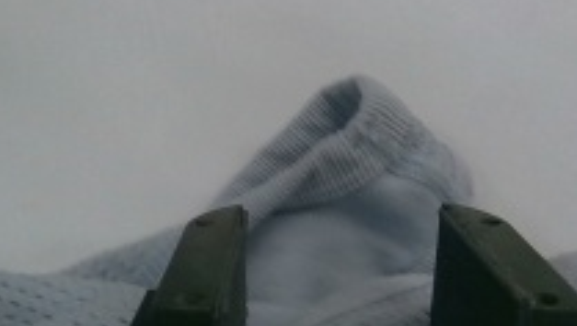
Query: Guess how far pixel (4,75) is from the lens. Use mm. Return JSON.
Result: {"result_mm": 186}
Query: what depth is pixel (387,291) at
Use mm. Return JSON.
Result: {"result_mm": 112}
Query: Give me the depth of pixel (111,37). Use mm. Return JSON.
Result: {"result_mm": 194}
